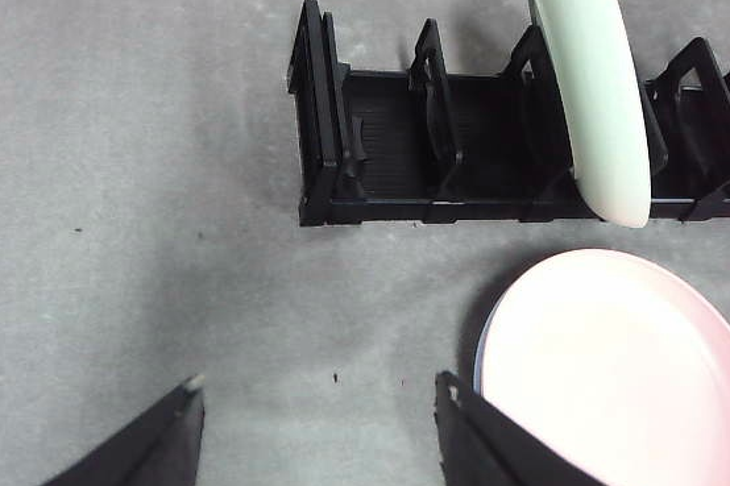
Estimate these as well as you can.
[request] How much more forward travel do the fingers need to be level with the rack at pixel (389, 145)?
[reply] 32.1 centimetres
[request] What's the spacing between the jaw tips and the green plate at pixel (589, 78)?
[reply] 24.2 centimetres
[request] Looking at the image, is the rack situated on the gripper's left or right?
[reply] Right
